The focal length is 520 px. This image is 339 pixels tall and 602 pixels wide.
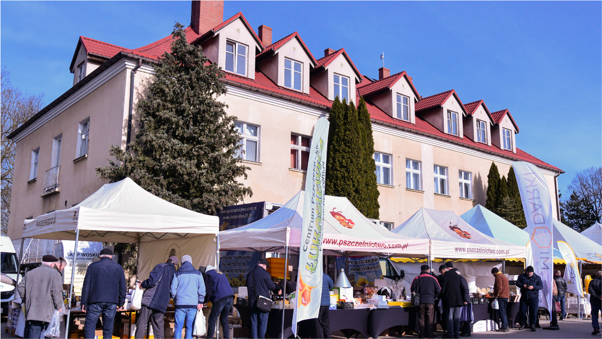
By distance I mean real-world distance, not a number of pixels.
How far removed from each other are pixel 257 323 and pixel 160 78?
8.19 metres

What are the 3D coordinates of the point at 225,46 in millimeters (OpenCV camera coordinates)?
(-2637, -4287, 18109)

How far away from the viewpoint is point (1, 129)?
28.1 meters

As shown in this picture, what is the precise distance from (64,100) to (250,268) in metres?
10.9

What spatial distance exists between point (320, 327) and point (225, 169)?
6678mm

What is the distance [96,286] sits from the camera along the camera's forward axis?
26.8 feet

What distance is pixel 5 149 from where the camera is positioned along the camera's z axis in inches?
1145

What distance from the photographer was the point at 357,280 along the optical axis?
14.9 meters

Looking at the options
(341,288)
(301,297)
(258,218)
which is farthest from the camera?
(258,218)

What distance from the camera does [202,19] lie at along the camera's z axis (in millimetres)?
21625

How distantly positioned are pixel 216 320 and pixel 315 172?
3.37 metres

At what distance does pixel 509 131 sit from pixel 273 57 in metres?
15.9

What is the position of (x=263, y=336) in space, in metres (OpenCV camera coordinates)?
(-0.71, 3.13, 9.73)

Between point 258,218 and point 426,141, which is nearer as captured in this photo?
point 258,218

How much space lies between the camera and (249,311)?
10.6 metres

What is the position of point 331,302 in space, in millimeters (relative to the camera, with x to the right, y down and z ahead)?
(599, 2655, 10328)

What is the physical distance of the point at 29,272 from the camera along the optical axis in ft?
26.2

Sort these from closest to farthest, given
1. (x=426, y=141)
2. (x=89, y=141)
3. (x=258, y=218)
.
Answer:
(x=258, y=218) < (x=89, y=141) < (x=426, y=141)

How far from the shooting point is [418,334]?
12.1 meters

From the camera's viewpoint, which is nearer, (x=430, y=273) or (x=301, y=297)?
(x=301, y=297)

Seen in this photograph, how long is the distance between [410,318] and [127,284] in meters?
7.65

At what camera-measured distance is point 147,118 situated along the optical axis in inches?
575
